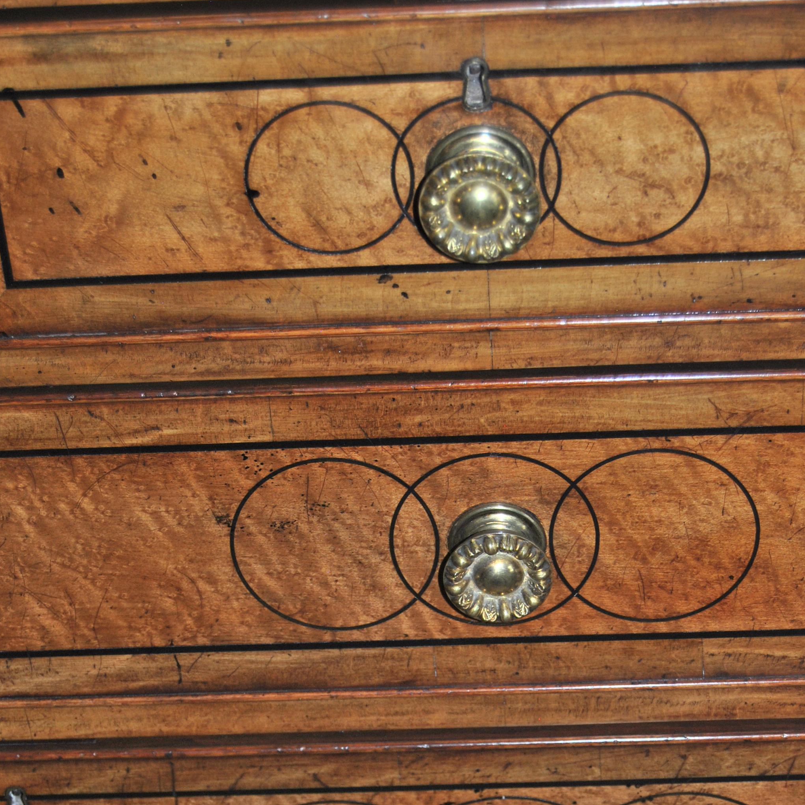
What's the z-distance of the brass knob rosette @ x=478, y=195 from the camera? Report lengths in inches. Just the number.
30.4
Quick check: width of the brass knob rosette @ x=478, y=195? Report lengths in inches. Just the number.
1.7
